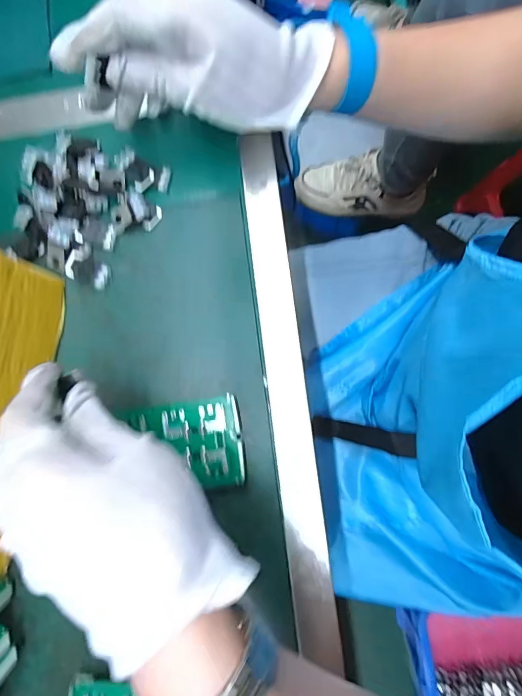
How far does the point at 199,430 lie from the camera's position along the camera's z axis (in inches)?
9.81

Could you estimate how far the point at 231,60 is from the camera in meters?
0.219

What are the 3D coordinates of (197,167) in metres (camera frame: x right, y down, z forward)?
(-0.048, -0.136, 0.297)

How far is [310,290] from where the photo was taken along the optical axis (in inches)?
18.09

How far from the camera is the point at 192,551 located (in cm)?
14.2

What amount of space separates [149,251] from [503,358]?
9.05 inches

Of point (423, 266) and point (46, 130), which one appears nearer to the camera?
point (46, 130)

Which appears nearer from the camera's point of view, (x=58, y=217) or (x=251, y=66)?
(x=251, y=66)

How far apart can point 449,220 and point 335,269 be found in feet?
0.485

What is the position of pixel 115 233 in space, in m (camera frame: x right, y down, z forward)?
(-0.104, -0.082, 0.281)

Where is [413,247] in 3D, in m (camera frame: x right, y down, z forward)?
(0.168, -0.111, 0.433)

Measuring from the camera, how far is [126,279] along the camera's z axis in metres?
0.278

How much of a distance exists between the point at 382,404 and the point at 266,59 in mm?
339

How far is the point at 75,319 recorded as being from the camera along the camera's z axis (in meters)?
0.270

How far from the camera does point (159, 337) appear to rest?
0.896 ft

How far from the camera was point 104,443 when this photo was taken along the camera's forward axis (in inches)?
6.80

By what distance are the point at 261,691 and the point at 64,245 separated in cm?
27.1

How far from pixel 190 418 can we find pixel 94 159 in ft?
0.653

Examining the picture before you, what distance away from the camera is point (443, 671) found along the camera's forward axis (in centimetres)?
85.4

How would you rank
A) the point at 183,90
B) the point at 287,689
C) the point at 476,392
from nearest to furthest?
the point at 287,689 < the point at 476,392 < the point at 183,90

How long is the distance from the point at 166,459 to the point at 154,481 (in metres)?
0.015

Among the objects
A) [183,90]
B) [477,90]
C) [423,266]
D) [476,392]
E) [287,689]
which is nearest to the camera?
[287,689]
